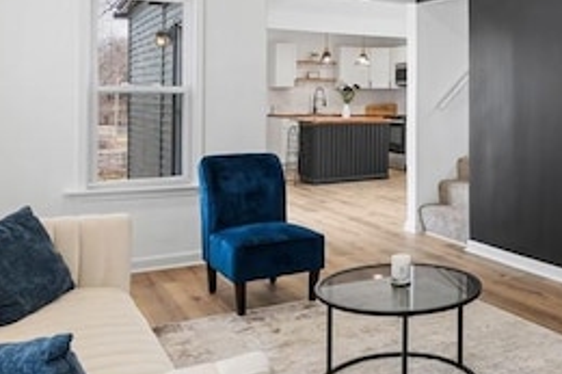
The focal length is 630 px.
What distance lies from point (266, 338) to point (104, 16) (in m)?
2.68

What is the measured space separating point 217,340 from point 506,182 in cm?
255

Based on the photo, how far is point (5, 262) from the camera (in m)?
2.93

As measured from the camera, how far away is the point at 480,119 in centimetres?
514

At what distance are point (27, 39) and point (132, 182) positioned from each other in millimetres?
1218

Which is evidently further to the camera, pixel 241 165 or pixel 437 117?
pixel 437 117

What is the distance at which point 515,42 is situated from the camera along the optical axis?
4655mm

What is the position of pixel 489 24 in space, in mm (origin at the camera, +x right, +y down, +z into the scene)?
(1734, -1350, 4922)

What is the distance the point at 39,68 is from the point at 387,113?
315 inches

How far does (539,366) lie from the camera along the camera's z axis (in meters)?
3.03

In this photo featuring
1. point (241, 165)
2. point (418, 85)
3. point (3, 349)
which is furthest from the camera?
point (418, 85)

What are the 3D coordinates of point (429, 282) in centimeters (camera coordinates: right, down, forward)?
(70, 44, 295)

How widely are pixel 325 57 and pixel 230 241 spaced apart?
26.2 feet

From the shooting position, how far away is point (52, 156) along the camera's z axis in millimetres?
4829

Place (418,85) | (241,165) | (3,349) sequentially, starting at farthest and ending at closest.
(418,85) → (241,165) → (3,349)

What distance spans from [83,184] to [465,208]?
3.22 metres

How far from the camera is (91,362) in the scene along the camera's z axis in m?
2.41

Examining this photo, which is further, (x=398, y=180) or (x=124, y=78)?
(x=398, y=180)

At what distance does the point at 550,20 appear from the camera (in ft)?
14.0

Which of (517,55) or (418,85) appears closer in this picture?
(517,55)

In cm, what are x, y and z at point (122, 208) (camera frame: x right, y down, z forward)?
(-109, 12, 508)

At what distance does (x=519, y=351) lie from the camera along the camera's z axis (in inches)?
127

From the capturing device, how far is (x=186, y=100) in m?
5.14
